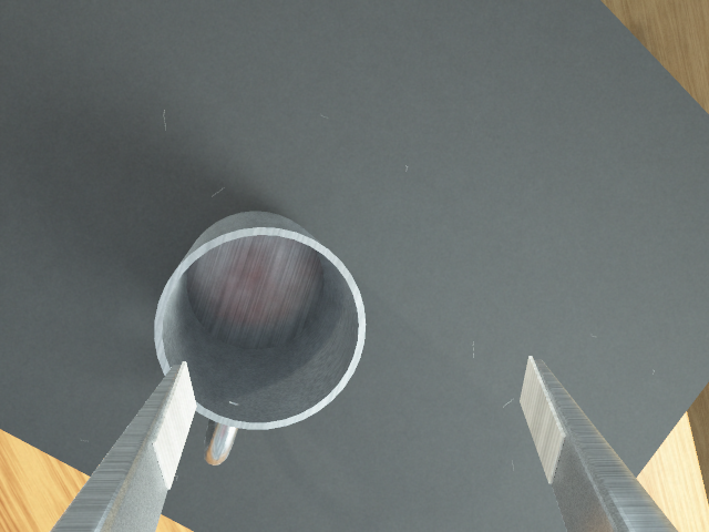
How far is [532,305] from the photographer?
35.7cm

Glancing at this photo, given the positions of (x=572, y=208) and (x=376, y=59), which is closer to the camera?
(x=376, y=59)

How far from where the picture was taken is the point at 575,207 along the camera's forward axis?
352 millimetres

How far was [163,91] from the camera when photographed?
0.293 m

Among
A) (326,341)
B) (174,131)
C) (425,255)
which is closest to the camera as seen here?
(326,341)

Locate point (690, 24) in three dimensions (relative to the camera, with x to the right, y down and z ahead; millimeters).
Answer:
(347, -249, 564)

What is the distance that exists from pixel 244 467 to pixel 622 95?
33.1 cm

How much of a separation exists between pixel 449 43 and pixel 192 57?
146 millimetres

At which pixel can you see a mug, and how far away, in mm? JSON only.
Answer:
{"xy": [259, 326], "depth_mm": 319}

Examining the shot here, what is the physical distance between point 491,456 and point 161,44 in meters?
0.323

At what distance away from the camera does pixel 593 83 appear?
0.341 meters

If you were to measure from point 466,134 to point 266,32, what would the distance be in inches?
5.10

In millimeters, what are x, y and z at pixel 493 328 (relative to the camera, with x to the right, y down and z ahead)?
(90, 41, 354)

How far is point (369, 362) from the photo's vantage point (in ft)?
1.119

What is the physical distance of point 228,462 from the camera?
1.092ft

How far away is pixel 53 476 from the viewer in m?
0.314

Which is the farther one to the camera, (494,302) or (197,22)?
(494,302)

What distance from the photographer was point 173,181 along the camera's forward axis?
30.1 centimetres
